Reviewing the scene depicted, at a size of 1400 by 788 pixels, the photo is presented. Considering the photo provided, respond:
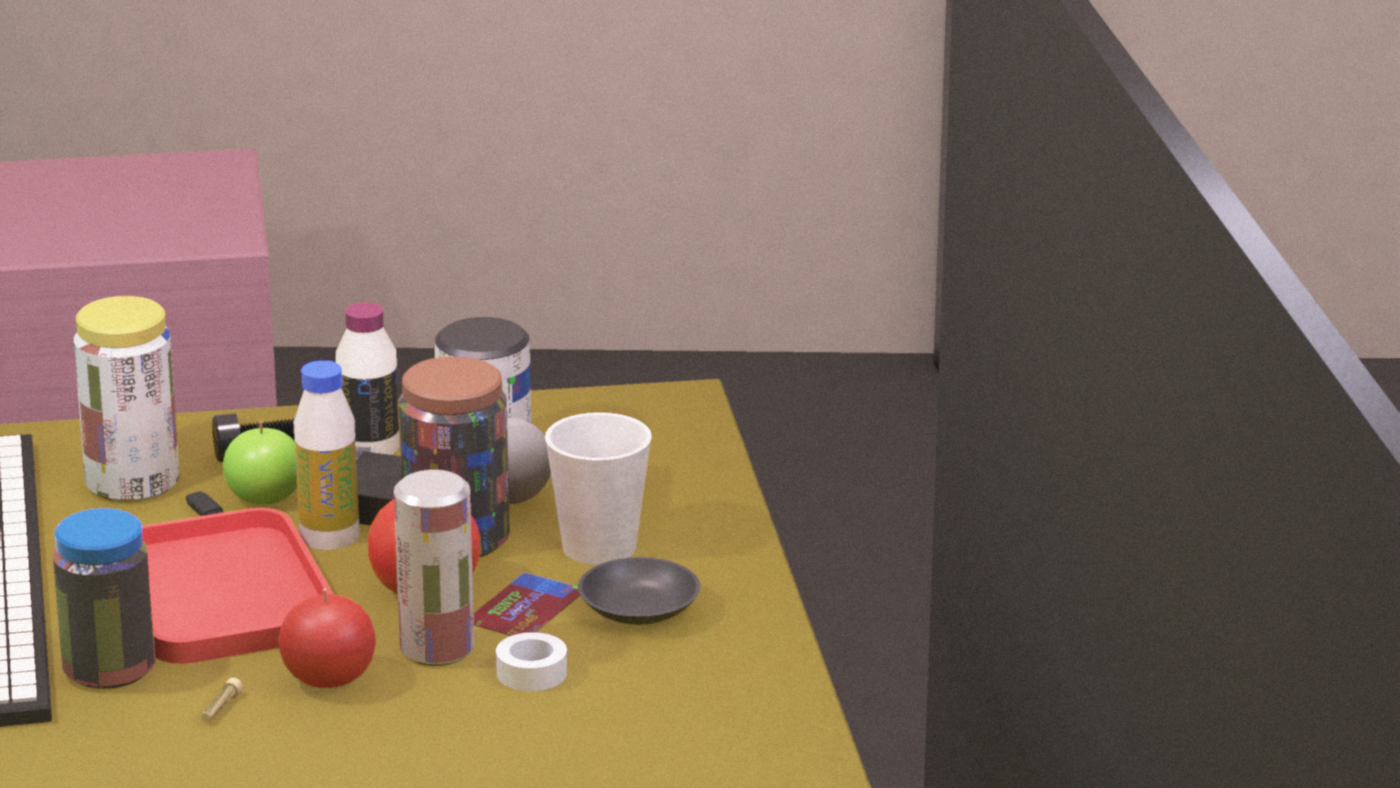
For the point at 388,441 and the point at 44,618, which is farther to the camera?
the point at 388,441

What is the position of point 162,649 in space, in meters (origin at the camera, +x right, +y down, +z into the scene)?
(-0.383, 0.182, 2.548)

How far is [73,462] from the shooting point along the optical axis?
111.62 inches

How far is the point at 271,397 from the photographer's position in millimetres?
4151

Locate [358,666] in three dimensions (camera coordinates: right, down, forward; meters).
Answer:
(-0.239, 0.190, 2.498)

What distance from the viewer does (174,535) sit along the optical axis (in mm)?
2709

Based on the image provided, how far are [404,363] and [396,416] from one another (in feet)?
7.69

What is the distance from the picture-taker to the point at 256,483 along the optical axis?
273.9 cm

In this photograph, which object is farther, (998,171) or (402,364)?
(402,364)

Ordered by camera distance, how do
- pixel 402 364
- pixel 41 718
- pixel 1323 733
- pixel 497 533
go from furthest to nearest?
pixel 402 364
pixel 497 533
pixel 41 718
pixel 1323 733

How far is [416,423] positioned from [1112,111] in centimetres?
58.2

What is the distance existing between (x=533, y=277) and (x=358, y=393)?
2.37 m

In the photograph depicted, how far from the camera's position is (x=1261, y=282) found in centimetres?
209.3

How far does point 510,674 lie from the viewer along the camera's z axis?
251.5 centimetres

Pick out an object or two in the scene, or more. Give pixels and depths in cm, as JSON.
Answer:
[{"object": "can", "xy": [434, 567], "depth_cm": 250.8}]

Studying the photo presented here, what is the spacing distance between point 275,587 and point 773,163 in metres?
2.53

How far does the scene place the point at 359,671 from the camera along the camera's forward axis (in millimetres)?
2502

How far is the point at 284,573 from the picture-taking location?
2664 mm
